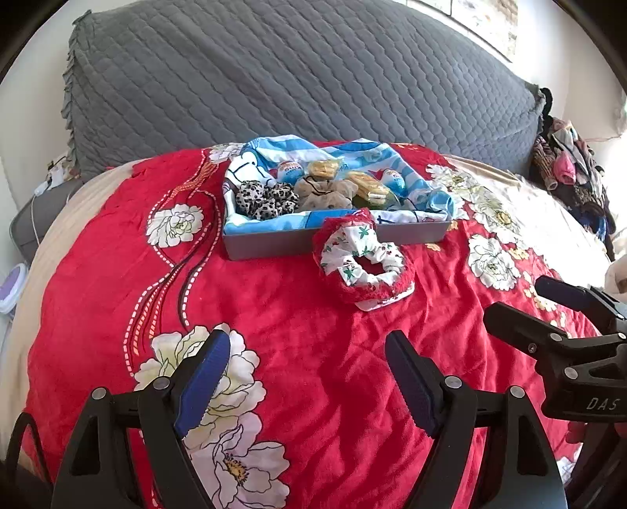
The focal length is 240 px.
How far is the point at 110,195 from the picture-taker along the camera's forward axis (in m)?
0.345

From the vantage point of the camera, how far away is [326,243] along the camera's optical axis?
26.6 cm

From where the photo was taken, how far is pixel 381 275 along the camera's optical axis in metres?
0.232

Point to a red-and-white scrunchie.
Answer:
[363, 262]

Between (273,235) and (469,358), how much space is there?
24.6 centimetres

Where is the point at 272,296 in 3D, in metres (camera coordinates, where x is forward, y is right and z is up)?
(0.246, -0.039, -0.029)

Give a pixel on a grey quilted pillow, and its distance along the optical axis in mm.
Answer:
(294, 71), 489 mm

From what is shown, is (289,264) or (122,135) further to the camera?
(122,135)

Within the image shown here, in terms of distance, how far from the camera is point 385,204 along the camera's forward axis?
0.329 m

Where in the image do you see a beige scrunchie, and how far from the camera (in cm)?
(325, 194), 28.8 cm

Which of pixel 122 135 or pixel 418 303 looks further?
pixel 122 135

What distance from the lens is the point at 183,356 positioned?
187mm

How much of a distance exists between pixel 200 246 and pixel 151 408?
0.830 ft

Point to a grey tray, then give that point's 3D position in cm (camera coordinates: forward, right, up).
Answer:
[274,241], at (26.8, -3.9, 3.0)

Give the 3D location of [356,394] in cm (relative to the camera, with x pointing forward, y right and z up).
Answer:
(17.5, 3.7, -10.3)

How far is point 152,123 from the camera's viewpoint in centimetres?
46.0

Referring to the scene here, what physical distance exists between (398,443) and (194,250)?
29.6 cm

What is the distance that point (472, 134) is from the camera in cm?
70.3

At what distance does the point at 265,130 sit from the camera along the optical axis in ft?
1.904

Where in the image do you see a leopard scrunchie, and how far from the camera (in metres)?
[267, 200], 0.284 metres

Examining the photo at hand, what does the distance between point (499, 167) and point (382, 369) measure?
1226mm

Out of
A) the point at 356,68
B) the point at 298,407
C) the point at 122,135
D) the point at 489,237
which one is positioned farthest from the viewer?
the point at 356,68
